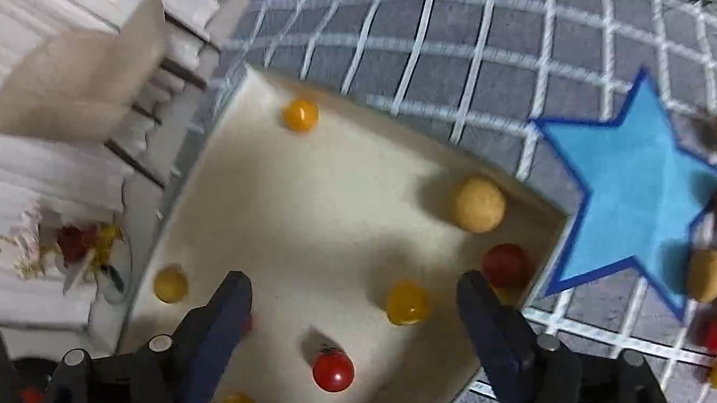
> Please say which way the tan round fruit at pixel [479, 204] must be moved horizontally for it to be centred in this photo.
Left
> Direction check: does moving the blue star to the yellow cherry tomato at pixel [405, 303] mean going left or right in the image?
Left
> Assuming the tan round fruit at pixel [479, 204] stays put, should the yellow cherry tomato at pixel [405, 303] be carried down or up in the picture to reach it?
Up
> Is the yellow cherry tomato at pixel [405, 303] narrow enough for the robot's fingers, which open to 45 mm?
Yes
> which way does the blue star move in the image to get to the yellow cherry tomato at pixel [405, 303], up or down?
Down
